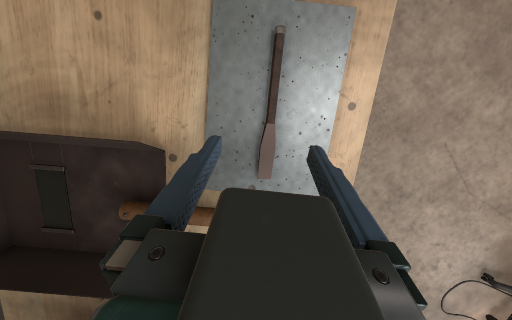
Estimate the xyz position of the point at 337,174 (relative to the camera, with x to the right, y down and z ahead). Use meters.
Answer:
(0.055, 0.010, 0.122)

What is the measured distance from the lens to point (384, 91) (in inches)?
43.69

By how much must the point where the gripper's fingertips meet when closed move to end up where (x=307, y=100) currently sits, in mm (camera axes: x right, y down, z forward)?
(67, -76, 98)

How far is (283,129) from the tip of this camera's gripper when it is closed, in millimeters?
118

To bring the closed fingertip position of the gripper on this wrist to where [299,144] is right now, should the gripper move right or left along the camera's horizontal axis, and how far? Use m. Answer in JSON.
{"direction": "right", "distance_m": 0.058}

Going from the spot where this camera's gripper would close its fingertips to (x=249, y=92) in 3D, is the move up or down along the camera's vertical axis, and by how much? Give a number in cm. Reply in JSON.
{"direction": "up", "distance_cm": 8.8}

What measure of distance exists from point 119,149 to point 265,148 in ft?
0.773

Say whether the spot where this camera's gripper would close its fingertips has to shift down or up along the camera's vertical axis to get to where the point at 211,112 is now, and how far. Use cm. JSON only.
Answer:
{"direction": "up", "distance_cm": 6.1}

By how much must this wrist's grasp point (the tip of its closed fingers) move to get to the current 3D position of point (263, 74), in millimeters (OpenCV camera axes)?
(2, -111, 92)

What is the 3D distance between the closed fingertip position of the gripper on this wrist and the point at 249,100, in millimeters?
127

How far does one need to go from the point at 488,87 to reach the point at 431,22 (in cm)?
53.1

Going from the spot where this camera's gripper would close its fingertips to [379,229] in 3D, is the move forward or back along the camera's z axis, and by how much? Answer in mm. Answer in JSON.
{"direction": "back", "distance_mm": 84}

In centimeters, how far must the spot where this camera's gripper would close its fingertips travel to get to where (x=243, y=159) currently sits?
12.2

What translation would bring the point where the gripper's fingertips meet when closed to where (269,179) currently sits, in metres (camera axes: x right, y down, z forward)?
(0.013, 0.042, 0.124)

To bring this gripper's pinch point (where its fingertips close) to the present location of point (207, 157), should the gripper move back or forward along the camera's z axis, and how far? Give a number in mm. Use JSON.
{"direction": "back", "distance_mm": 40}

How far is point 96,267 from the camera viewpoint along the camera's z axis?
31.4cm

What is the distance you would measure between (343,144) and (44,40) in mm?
472

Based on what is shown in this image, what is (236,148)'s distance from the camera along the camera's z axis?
28.3 centimetres

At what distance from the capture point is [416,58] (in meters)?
1.068

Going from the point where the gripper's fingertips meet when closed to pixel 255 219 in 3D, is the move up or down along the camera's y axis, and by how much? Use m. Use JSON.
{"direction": "down", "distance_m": 0.024}
